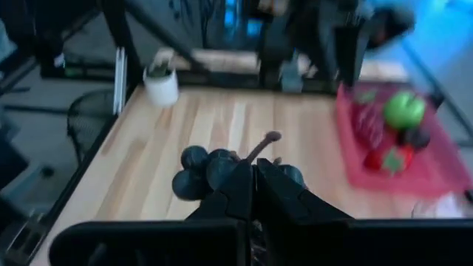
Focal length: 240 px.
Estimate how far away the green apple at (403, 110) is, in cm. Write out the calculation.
Actual span: about 9.0 cm
Edges: (394, 128), (413, 93)
Span in pixels = sqrt((413 - 394)^2 + (128 - 93)^2) = 40 px
Distance = focal length * actual span / span in pixels = 240 * 9.0 / 40 = 54.0 cm
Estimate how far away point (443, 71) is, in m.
2.187
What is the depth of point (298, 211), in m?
0.063
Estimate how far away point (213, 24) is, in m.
2.762
